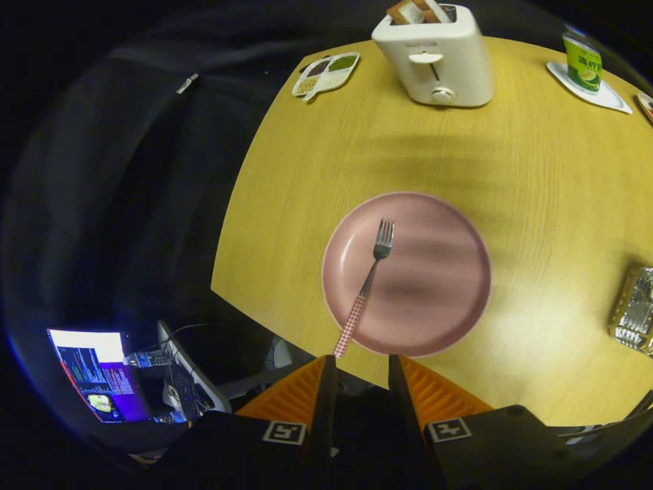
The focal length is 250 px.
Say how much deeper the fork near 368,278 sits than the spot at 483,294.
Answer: about 9.0 centimetres
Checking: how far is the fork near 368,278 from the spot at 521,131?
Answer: about 31.2 centimetres
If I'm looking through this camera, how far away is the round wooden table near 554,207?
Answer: about 19.0 centimetres
